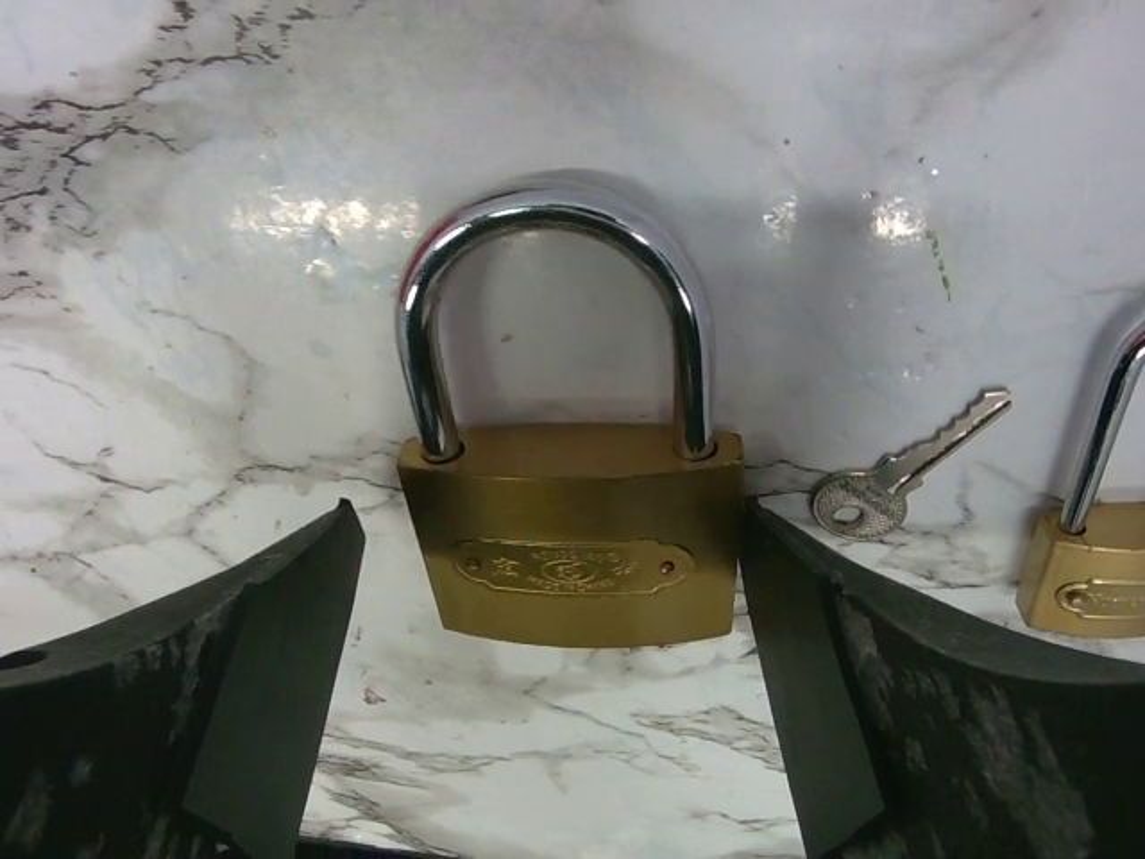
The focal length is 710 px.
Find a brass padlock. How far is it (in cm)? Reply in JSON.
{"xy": [569, 535], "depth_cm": 13.7}
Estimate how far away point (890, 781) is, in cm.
8.0
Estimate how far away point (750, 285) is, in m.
0.120
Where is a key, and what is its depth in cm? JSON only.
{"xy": [861, 505], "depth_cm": 14.5}
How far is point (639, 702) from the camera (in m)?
0.197
